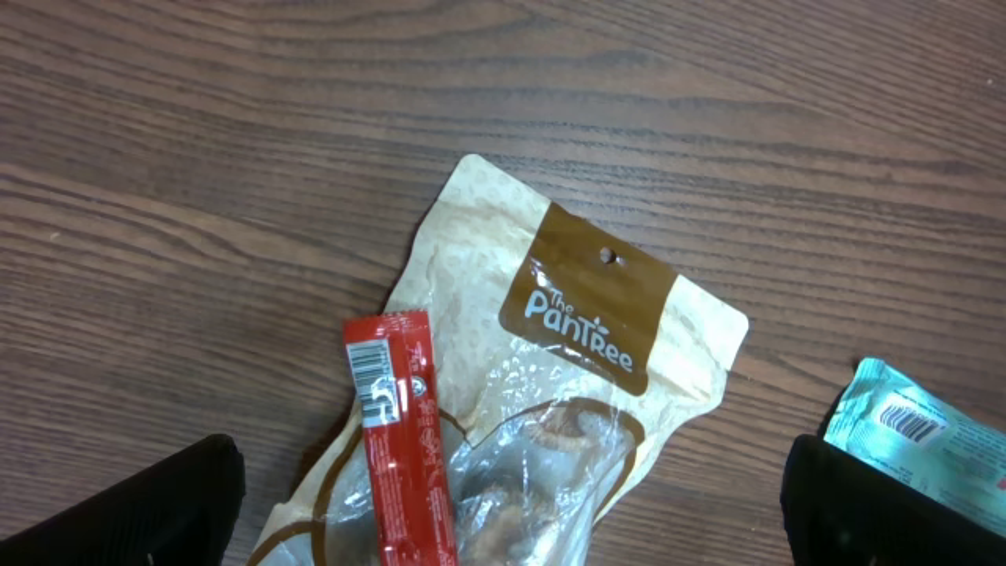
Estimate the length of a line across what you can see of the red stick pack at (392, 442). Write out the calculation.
Real span ~ 2.8 cm
Endpoints: (366, 446), (441, 437)
Span in the image = sqrt((441 - 366)**2 + (446 - 437)**2) = 76 px
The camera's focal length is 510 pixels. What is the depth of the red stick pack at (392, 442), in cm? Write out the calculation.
Depth = focal length * real span / span in the image = 510 * 2.8 / 76 = 18.8 cm
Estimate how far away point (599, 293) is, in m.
0.219
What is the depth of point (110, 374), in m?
0.206
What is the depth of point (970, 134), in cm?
25.9
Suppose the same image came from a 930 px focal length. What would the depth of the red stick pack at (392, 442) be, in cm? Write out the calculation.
Depth = focal length * real span / span in the image = 930 * 2.8 / 76 = 34.3 cm
